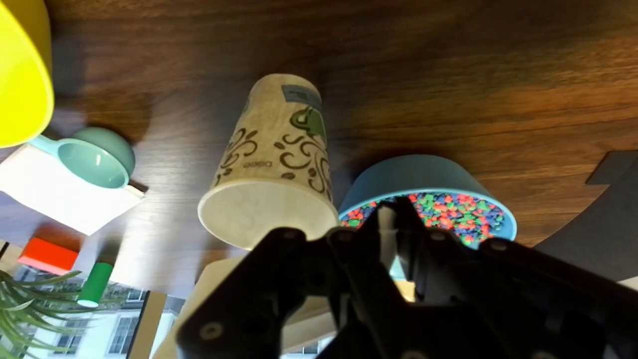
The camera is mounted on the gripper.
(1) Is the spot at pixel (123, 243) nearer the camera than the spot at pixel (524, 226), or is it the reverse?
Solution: The spot at pixel (524, 226).
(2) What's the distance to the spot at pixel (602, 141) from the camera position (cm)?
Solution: ~32 centimetres.
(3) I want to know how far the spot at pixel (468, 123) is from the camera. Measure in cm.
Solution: ~31 centimetres.
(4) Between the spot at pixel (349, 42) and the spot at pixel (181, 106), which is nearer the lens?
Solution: The spot at pixel (349, 42).
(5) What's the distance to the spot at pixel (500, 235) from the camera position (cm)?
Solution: ~35 centimetres.
